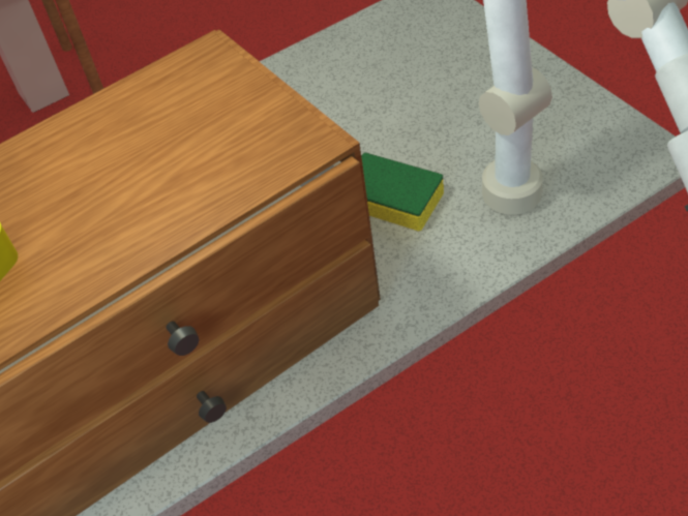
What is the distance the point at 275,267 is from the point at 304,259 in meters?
0.03

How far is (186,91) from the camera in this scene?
93.3cm

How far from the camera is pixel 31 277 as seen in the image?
794mm

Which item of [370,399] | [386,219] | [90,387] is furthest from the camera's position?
[370,399]

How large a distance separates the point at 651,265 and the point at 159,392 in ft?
4.11

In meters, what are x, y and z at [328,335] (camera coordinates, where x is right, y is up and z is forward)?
(-0.017, -0.083, 0.992)

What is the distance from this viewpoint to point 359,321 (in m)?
1.02

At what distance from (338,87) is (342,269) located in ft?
1.39

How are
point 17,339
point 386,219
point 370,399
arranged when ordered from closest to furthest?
point 17,339, point 386,219, point 370,399

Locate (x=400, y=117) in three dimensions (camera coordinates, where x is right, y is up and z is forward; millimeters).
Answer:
(75, 185, 1228)

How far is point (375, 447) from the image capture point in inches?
65.07

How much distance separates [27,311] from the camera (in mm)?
771

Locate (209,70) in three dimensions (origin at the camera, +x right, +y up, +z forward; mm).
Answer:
(-137, 191, 950)

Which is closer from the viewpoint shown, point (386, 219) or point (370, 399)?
point (386, 219)

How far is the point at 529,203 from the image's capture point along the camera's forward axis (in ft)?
3.55

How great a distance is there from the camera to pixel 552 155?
1.15 meters

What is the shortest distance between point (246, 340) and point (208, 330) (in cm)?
5.7

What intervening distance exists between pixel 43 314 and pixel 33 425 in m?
0.10

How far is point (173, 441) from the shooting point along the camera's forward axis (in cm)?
92.7

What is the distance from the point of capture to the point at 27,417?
77.6 centimetres

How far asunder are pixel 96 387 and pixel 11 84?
1.86 m

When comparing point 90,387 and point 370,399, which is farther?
point 370,399
